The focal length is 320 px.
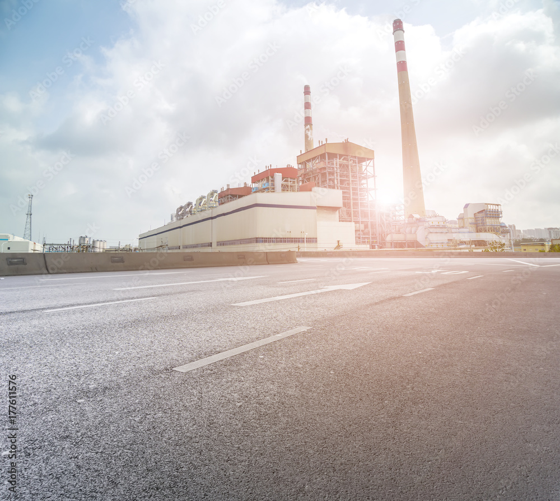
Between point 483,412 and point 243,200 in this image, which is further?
point 243,200

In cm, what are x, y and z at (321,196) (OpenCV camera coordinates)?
(741, -963, 5675)

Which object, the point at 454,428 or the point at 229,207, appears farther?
the point at 229,207

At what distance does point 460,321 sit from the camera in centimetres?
382

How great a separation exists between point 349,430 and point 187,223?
7692 centimetres

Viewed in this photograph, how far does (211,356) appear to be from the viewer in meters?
2.54

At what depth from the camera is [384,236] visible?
6994cm

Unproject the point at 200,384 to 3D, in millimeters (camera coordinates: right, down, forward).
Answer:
(-503, 848, 2002)

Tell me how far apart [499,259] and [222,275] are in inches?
865

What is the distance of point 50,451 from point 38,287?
782cm

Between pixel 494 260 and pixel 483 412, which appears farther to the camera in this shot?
pixel 494 260

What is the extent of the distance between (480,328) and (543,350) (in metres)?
0.76

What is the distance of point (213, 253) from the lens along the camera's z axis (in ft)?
54.6

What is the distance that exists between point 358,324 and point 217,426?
2.43 m

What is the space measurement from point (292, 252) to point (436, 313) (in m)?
16.8

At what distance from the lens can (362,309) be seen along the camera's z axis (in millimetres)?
4496

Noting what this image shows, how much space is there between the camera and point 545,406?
1744mm

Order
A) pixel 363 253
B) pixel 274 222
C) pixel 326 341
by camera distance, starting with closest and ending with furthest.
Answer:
pixel 326 341 < pixel 363 253 < pixel 274 222

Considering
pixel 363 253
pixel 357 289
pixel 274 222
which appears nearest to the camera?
pixel 357 289

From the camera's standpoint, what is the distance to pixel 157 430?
147 cm

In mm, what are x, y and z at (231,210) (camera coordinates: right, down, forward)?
(-9140, -7469, 58781)

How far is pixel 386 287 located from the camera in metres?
6.85

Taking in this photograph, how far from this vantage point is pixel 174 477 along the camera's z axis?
3.82ft
